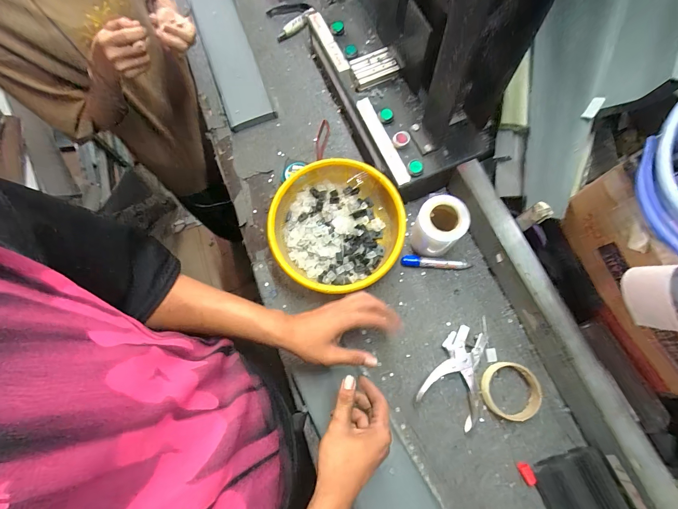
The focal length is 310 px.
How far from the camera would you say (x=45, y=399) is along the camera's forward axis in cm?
17.6

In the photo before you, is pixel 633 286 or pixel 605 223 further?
pixel 605 223

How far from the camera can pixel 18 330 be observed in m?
0.18

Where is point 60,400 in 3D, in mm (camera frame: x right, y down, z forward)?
(-160, 84, 181)

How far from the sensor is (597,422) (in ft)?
1.59

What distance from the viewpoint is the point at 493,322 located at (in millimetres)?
552

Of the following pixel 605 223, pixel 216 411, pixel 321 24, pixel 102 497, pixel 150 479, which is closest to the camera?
pixel 102 497

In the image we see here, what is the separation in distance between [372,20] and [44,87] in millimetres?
632

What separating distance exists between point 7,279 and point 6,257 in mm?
15

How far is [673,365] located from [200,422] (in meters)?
0.58

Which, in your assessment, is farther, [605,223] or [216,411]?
[605,223]

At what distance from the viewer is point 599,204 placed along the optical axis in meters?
0.43

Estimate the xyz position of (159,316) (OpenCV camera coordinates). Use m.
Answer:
(-0.226, 0.078, 0.395)

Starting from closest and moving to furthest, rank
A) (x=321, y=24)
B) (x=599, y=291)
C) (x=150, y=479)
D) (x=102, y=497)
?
(x=102, y=497) → (x=150, y=479) → (x=599, y=291) → (x=321, y=24)

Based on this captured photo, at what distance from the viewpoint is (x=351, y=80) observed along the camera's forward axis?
595mm

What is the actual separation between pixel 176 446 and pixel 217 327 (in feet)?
0.61

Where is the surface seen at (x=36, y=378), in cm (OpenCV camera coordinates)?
(-17.0, 7.0, 17.7)

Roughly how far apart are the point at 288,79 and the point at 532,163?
538 mm

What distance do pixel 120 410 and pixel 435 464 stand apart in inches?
18.76

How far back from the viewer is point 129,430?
20.9cm

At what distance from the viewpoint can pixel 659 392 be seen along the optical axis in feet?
1.47

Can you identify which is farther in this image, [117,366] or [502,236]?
[502,236]

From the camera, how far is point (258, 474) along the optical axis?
0.31 metres
